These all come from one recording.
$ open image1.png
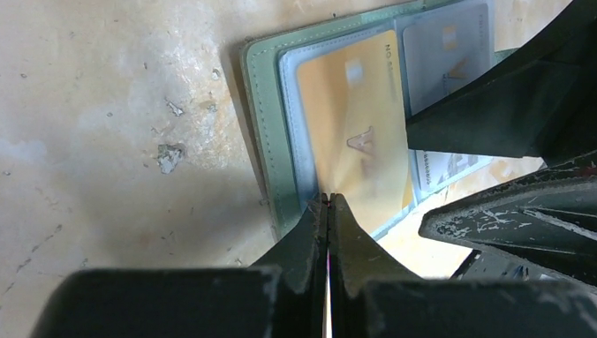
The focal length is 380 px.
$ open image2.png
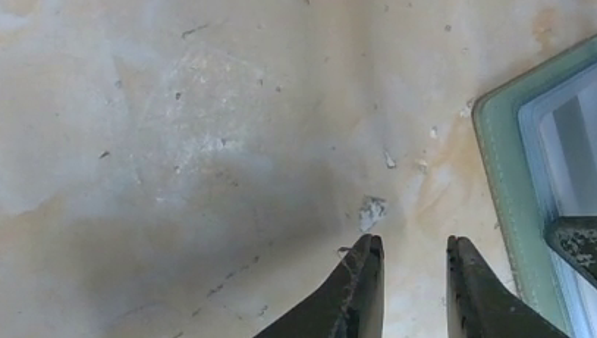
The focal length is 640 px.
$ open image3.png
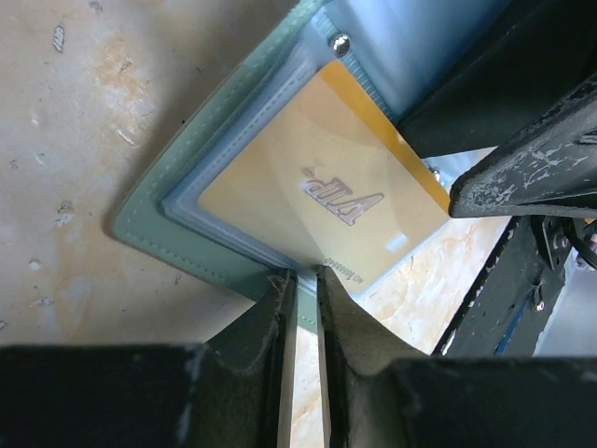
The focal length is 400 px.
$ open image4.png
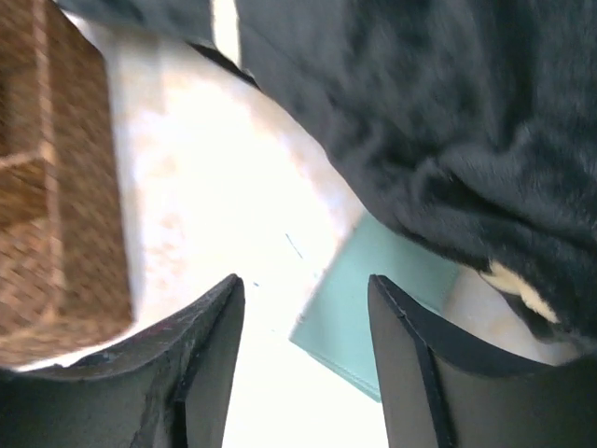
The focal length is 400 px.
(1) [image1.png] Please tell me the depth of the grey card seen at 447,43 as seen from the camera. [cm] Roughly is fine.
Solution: 18 centimeters
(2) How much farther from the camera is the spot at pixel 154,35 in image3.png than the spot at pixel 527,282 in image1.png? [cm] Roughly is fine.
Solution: 8 centimeters
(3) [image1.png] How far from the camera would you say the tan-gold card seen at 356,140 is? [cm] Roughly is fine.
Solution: 16 centimeters
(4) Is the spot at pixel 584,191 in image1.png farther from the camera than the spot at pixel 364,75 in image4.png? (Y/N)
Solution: N
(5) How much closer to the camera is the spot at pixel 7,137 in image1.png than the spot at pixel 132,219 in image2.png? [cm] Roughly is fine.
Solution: 4 centimeters
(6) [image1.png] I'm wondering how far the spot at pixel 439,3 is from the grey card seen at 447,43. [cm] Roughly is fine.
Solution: 2 centimeters
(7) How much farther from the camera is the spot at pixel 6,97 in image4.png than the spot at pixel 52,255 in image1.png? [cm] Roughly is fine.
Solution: 27 centimeters
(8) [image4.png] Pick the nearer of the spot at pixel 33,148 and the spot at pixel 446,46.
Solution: The spot at pixel 446,46
